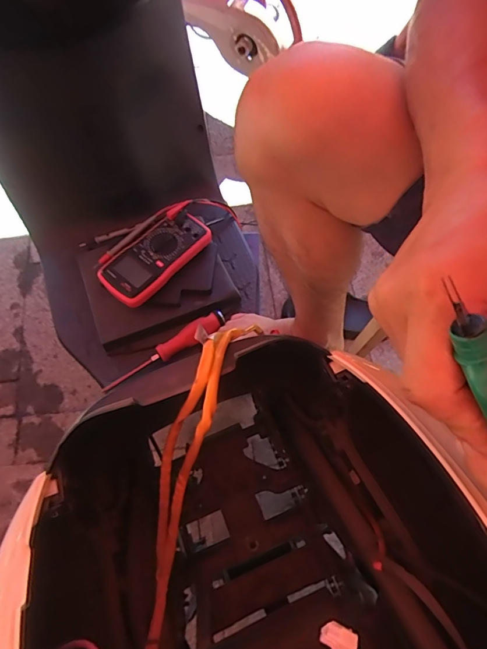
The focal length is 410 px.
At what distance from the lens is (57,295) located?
0.693 metres

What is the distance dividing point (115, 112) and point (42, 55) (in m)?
0.150

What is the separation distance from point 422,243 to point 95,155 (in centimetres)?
67.2

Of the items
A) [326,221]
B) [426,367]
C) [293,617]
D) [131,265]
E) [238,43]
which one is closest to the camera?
[426,367]

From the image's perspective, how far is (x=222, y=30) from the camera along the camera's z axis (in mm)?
904

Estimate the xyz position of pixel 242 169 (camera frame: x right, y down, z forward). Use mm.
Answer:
(-1, -137, 362)

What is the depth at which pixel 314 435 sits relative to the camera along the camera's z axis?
53.2 centimetres

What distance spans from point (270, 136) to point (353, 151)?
0.201 feet

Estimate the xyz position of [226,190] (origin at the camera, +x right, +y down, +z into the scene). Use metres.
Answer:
(-0.045, -0.353, 1.079)

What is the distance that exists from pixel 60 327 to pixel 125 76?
0.389 m

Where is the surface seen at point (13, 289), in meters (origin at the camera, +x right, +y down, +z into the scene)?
(-0.550, -0.083, 0.981)

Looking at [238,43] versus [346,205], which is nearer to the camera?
[346,205]

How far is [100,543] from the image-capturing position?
426 mm

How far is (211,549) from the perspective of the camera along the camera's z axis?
0.561 meters

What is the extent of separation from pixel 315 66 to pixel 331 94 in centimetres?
2.4

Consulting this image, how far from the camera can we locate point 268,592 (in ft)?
1.827

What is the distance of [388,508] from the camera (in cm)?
44.7

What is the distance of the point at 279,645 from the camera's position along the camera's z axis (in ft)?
1.552

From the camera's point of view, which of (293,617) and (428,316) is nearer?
(428,316)

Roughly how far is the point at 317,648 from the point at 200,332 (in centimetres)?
38.5

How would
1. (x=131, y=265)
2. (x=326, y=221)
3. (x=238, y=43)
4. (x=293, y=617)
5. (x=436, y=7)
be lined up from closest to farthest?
(x=436, y=7) → (x=326, y=221) → (x=293, y=617) → (x=131, y=265) → (x=238, y=43)

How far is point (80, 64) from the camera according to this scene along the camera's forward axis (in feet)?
1.753

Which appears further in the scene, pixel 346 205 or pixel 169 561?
pixel 169 561
